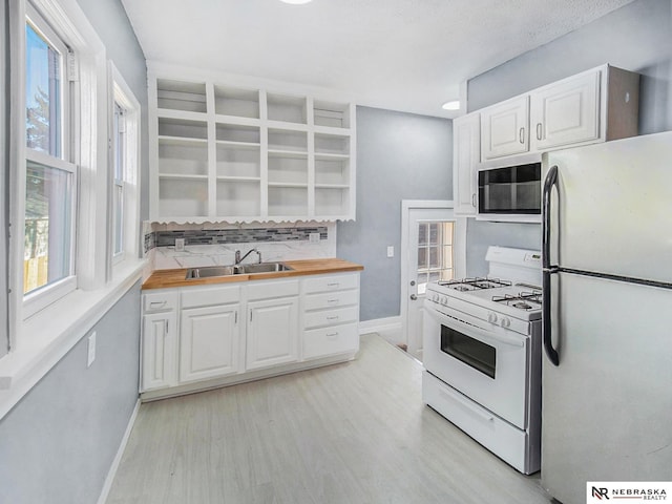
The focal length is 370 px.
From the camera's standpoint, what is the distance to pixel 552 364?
177 centimetres

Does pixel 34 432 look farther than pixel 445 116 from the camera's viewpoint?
No

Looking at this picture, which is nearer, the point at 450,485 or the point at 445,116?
the point at 450,485

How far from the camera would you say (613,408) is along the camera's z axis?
1541 mm

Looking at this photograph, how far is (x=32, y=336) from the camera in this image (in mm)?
1061

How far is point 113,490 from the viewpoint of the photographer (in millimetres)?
1856

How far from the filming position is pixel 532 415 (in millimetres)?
1953

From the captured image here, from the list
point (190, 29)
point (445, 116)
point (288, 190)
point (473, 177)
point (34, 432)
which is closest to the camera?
point (34, 432)

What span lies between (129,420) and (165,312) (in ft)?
2.37

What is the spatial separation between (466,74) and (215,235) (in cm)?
262

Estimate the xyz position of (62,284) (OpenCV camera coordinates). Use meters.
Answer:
(-1.08, 0.13, 1.46)

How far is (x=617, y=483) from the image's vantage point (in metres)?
1.53

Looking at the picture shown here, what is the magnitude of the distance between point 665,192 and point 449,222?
126 inches

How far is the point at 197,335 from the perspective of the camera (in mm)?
2789

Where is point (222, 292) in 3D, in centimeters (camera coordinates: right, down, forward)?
(-88, 31, 286)

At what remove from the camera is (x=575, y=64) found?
2414 millimetres

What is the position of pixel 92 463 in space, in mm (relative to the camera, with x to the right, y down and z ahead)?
(-1052, 916, 1600)

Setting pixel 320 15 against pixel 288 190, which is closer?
pixel 320 15

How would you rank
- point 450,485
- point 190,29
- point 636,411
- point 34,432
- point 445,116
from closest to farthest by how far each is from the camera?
point 34,432, point 636,411, point 450,485, point 190,29, point 445,116

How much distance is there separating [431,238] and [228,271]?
7.86ft

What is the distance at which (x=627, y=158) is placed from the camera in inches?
58.0

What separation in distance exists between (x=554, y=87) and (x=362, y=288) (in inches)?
102

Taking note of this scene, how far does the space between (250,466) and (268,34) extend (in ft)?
8.82
